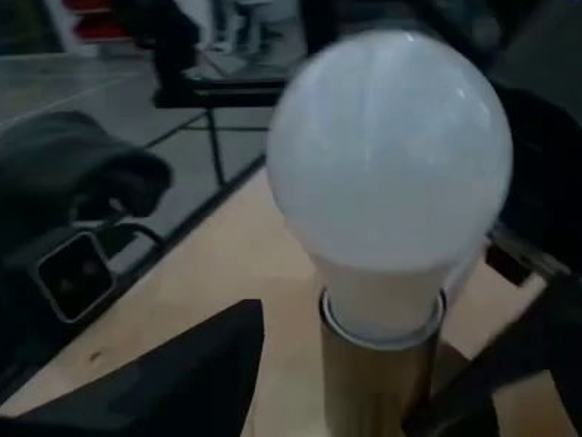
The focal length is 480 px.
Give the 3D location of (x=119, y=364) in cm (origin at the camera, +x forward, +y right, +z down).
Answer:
(27.3, -9.3, 8.0)

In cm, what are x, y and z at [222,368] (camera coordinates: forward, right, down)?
(8.3, -1.2, 2.6)

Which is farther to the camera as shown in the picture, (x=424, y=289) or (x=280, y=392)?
(x=280, y=392)

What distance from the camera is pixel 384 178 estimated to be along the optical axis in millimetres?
99

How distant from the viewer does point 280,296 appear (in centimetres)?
30.1

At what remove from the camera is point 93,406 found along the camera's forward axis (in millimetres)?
63

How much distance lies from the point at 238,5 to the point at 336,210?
387.4 cm

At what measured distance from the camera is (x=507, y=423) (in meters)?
0.196

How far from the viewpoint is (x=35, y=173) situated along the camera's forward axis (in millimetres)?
767

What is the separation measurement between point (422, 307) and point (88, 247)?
240mm

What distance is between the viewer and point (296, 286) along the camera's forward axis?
30.7cm

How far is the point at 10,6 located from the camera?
400.8 cm

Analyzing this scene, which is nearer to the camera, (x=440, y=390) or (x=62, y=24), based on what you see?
(x=440, y=390)

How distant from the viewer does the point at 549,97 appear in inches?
5.13

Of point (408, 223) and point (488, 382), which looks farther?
point (488, 382)

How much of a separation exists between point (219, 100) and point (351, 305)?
2.068 feet

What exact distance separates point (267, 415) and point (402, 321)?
0.398ft

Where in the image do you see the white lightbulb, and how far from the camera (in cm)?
(389, 162), 9.8 cm
